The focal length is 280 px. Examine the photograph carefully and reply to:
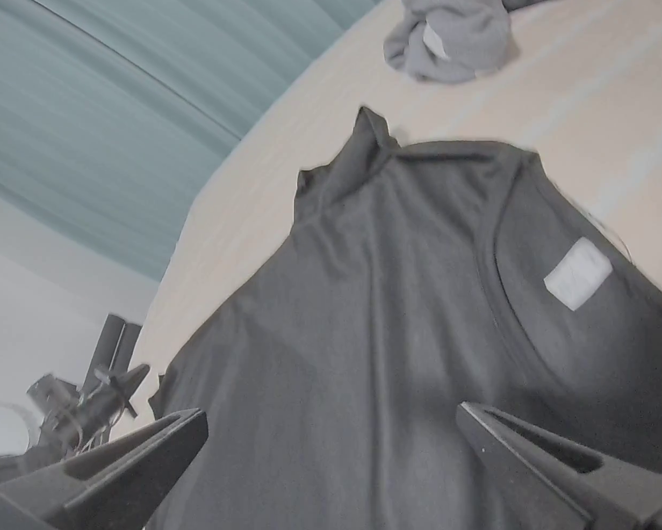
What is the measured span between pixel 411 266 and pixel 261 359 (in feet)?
0.577

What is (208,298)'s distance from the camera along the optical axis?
0.473m

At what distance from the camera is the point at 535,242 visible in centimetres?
13.7

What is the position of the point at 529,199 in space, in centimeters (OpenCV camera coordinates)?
(12.3, -4.1, 15.0)

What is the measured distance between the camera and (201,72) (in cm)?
116.3

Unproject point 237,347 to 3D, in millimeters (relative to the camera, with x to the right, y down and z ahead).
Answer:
(-112, 98, 313)

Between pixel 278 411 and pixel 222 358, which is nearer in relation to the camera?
pixel 278 411

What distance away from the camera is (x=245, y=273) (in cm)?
39.9

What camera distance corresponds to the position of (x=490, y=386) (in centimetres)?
12.2

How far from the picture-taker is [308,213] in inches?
12.93

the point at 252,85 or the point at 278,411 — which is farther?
the point at 252,85

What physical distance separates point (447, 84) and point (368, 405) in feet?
1.064

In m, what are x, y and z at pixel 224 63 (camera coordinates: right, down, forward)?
(-0.523, -1.002, 1.149)

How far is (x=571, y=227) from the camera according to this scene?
124mm

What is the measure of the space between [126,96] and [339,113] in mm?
1511

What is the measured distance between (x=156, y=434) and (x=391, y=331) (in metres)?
0.149

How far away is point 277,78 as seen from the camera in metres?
1.245

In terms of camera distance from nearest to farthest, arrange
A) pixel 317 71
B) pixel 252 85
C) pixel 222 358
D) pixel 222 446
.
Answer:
pixel 222 446, pixel 222 358, pixel 317 71, pixel 252 85

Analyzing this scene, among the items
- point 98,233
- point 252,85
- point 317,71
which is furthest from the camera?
point 98,233

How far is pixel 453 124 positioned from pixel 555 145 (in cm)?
10.3

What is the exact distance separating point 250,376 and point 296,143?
1.426 feet

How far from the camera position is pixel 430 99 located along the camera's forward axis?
0.276 meters

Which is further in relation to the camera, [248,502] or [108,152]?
[108,152]
